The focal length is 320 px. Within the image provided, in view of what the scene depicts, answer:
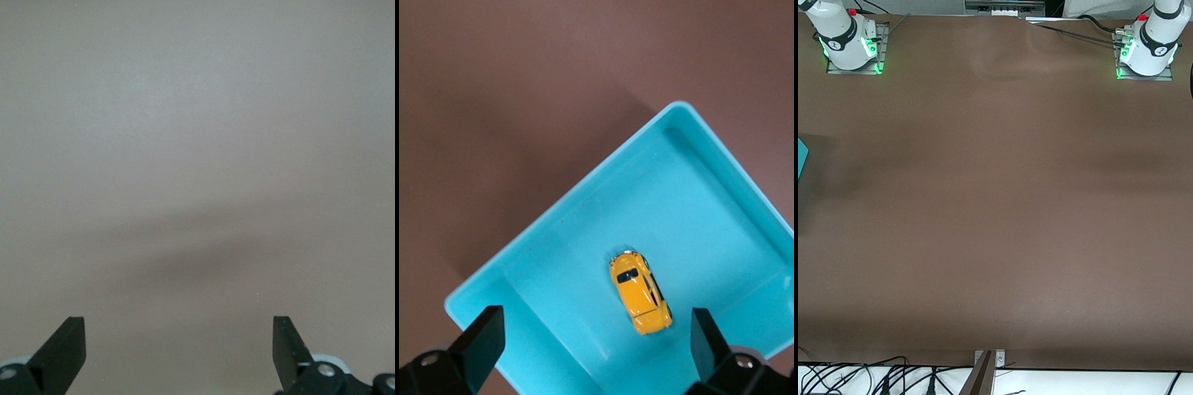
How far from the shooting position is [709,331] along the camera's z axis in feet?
0.40

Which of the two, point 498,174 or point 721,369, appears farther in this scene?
point 498,174

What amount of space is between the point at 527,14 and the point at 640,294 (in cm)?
35.5

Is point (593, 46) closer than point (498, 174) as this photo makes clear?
Yes

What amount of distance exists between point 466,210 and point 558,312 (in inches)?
7.20

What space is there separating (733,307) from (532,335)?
0.25 meters

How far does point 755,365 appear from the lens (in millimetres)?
97

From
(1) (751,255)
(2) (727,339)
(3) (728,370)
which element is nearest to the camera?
(3) (728,370)

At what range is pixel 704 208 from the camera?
14.74 inches

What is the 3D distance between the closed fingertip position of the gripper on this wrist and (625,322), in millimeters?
275

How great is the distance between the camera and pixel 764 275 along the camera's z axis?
1.214 feet

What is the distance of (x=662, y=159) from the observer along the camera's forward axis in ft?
1.24

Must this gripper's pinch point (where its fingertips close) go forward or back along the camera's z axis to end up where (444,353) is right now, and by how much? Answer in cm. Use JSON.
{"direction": "back", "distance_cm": 5.0}

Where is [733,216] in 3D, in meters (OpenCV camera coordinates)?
(0.164, 0.023, 0.368)

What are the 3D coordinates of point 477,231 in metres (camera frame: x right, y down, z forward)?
(-0.157, 0.046, 0.436)

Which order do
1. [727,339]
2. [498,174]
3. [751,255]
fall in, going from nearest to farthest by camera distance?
[727,339], [751,255], [498,174]

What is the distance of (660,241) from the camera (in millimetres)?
391

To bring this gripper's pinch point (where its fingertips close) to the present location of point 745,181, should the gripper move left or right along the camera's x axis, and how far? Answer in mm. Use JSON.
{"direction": "right", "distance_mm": 131}

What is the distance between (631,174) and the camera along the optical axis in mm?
386

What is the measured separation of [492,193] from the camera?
0.42 metres

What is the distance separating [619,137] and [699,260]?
18.1cm

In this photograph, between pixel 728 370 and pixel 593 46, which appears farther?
pixel 593 46

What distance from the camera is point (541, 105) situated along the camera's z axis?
395 millimetres

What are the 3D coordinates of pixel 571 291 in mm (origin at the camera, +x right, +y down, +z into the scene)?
(-32, 124, 423)

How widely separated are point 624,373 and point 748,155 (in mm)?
325

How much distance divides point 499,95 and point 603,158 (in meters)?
0.15

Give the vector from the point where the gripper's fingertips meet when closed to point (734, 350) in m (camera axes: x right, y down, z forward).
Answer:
(0.139, 0.097, 0.149)
